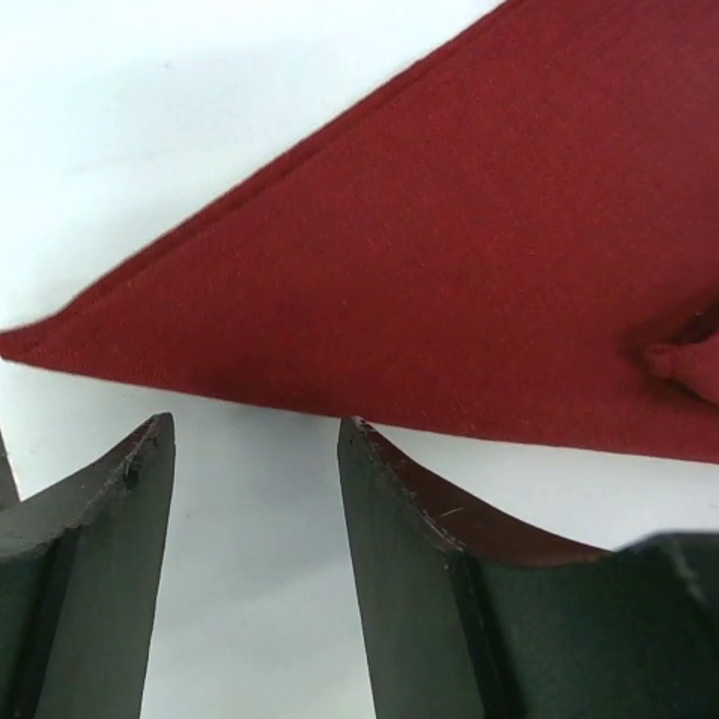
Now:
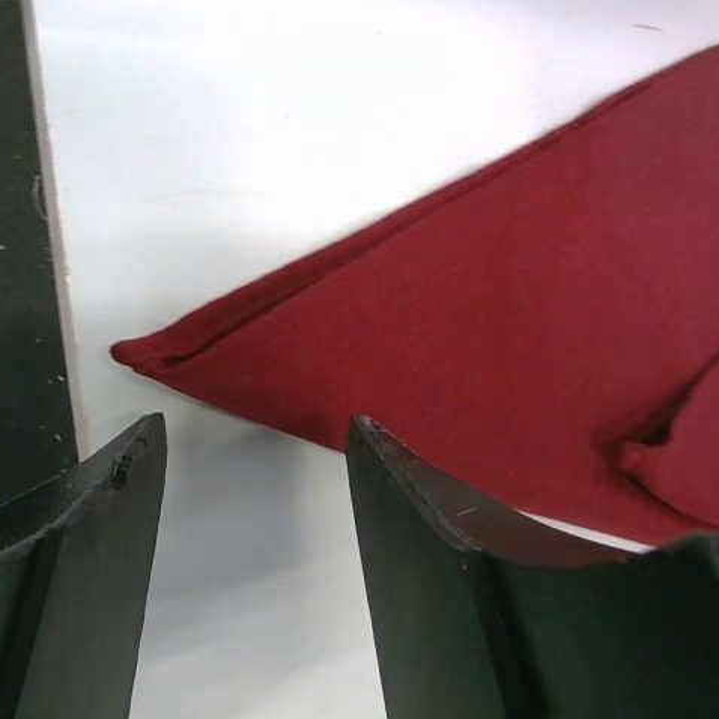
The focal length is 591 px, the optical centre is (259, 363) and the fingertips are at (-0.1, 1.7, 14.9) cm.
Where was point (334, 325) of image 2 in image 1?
[224, 276]
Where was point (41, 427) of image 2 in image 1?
out of view
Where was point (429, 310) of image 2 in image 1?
[358, 236]
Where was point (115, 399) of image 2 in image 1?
[11, 387]
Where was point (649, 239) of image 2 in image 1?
[689, 84]
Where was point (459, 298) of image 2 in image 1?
[402, 214]
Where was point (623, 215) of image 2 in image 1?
[645, 63]
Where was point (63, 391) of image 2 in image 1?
out of view
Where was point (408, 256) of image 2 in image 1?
[325, 181]
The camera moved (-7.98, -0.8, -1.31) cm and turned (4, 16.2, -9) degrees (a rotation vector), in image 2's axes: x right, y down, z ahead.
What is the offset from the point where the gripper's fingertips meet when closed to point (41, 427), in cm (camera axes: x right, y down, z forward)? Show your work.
Match in image 1: out of view, so can't triangulate
Estimated depth: about 16.0 cm
Right of the camera = (x - centre x) * depth / focal length = (41 - 259) * 16.0 / 591 = -5.9 cm
Down from the camera = (y - centre y) * depth / focal length = (427 - 363) * 16.0 / 591 = 1.7 cm
Offset = (right, down, depth) - fingertips = (-5.9, 1.7, 16.0) - (-0.1, 1.7, 14.9) = (-5.8, 0.0, 1.1) cm
Would the fingertips close on that exact spot? no
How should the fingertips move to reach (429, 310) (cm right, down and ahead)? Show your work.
Match in image 1: (358, 236)
Lens distortion: small
With the camera's turn undone = (358, 236) rotated by (-4, -16.2, 9) degrees = (205, 283)
Shift in x = 205 - 429 = -224 px
Pixels from centre = 205 - 259 = -54 px
Depth = (focal length * move right - pixels from centre * move ahead) / shift = (591 * (-7.98) - (-54) * (-1.31)) / (-224) = (-4716.18 - 70.74) / (-224) = -4786.92 / (-224) = 21.4 cm
Right of the camera = (x - centre x) * depth / focal length = (429 - 259) * 21.4 / 591 = 6.2 cm
Down from the camera = (y - centre y) * depth / focal length = (310 - 363) * 21.4 / 591 = -1.9 cm
Offset = (right, down, depth) - fingertips = (6.2, -1.9, 21.4) - (-0.1, 1.7, 14.9) = (6.3, -3.6, 6.5) cm
Would the fingertips close on that exact spot? no
